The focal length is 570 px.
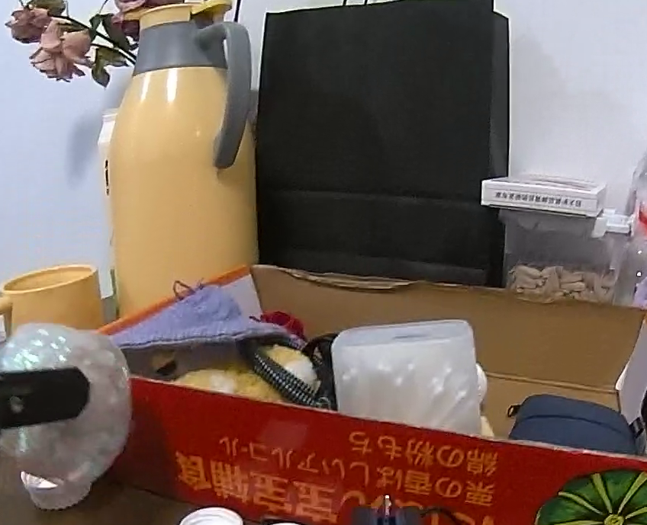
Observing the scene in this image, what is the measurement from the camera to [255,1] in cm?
68.9

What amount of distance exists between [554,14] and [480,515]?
1.765 feet

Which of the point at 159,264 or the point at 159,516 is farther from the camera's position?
the point at 159,264

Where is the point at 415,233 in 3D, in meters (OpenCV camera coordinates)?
(0.086, -0.029, 0.536)

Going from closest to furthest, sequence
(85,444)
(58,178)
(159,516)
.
1. (85,444)
2. (159,516)
3. (58,178)

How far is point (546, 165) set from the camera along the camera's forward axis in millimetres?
576

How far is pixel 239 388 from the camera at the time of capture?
28.4cm

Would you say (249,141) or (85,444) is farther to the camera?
(249,141)

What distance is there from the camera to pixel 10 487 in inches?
10.99

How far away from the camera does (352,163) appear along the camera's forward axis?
0.560m

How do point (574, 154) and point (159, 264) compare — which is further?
point (574, 154)

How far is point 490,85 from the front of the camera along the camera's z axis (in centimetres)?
47.4

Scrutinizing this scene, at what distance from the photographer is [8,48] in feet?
3.038

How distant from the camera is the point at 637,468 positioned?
17.0 cm

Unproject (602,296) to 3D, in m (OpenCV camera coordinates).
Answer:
(0.238, 0.021, 0.448)

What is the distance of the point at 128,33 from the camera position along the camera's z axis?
0.546 metres

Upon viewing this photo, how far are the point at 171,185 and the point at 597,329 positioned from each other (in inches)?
14.00

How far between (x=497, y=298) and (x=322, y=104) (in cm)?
28.1

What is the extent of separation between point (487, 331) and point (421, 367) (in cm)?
19.2

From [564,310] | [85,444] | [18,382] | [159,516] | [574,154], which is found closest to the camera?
[18,382]

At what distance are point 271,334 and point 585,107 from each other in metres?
0.435

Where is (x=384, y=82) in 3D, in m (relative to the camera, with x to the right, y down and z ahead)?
(0.055, -0.177, 0.532)

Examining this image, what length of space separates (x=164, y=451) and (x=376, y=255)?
0.342m
